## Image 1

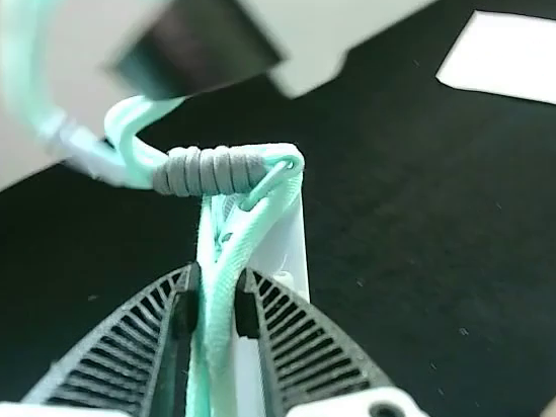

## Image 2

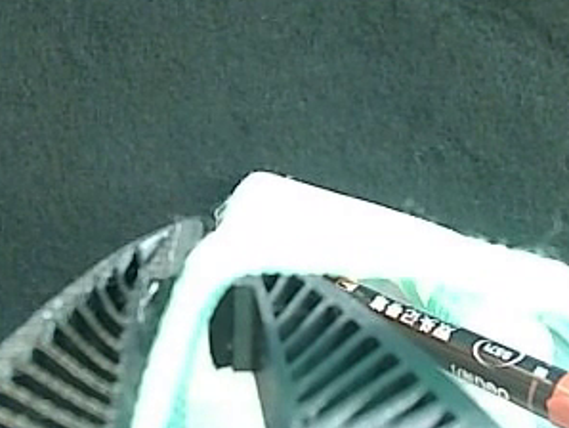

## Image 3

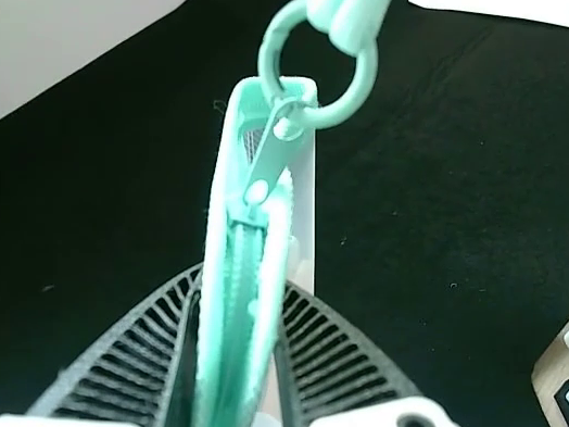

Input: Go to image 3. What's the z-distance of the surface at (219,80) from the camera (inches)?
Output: 20.8 inches.
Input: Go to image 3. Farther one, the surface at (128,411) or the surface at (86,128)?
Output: The surface at (86,128).
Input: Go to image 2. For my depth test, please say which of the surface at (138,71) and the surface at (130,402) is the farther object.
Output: The surface at (138,71).
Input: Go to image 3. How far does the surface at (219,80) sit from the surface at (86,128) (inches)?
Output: 5.9 inches.
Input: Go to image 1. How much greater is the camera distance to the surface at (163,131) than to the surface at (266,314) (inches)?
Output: 15.8 inches.
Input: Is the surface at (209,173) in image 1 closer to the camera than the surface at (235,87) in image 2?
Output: Yes.
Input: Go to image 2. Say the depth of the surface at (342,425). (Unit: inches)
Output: 3.8 inches.
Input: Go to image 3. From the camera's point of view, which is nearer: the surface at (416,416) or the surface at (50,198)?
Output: The surface at (416,416).
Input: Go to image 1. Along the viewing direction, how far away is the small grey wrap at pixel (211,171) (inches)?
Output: 5.9 inches.
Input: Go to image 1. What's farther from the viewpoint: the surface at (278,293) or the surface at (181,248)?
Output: The surface at (181,248).
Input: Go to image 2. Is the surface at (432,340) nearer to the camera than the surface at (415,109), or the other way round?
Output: The surface at (432,340).
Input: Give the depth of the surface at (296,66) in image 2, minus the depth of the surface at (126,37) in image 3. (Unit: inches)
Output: -14.6 inches.
